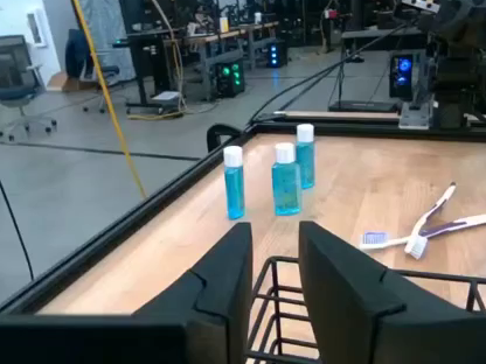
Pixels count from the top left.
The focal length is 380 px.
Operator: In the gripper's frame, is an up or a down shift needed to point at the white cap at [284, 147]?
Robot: For pointing at the white cap at [284, 147], the required vertical shift in gripper coordinates is down.
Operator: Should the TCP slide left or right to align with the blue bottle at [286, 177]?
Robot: Confirmed: right.
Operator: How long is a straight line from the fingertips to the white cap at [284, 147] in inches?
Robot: Distance is 14 inches.
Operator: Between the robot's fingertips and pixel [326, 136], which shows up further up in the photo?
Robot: In the photo, pixel [326, 136] appears further up.
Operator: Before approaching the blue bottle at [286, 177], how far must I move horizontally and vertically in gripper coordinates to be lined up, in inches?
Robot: It's 2 inches to the right and 4 inches down.
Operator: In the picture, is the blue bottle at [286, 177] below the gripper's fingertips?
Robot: No.
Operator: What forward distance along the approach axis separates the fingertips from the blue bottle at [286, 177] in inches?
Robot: About 13 inches, forward only.
